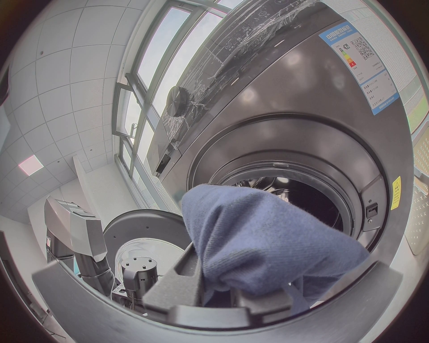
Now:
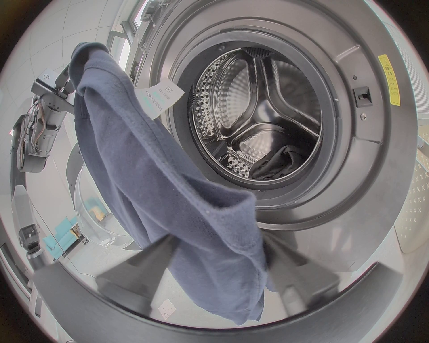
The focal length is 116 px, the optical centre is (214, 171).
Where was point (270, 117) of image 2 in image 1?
[288, 181]
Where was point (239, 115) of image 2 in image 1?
[260, 180]
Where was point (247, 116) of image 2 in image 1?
[268, 181]
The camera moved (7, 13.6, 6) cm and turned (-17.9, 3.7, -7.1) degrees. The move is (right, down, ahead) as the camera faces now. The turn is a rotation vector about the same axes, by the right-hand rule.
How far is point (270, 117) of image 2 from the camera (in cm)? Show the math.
In image 1: (288, 181)
Lens distortion: too large to triangulate
Estimated depth ≈ 36.8 cm
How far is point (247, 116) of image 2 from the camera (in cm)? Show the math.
In image 1: (268, 181)
Lens distortion: too large to triangulate
Estimated depth ≈ 41.6 cm
